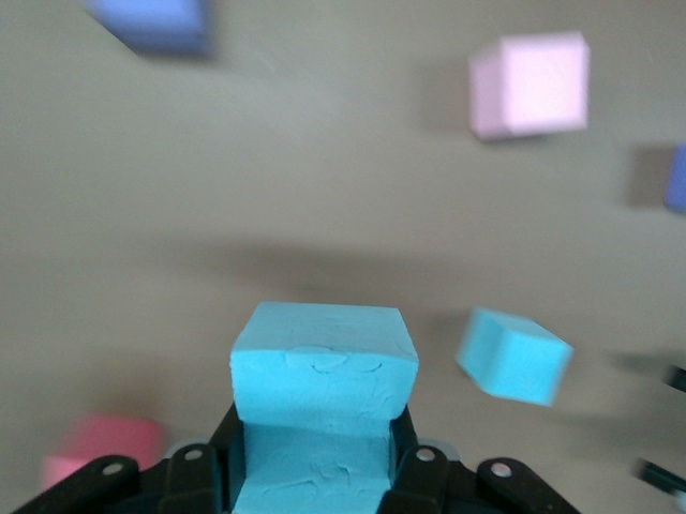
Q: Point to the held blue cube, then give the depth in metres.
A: <322, 396>, 0.147m
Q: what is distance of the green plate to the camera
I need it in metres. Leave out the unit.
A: not in the image
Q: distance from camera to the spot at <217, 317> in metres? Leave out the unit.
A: 0.367
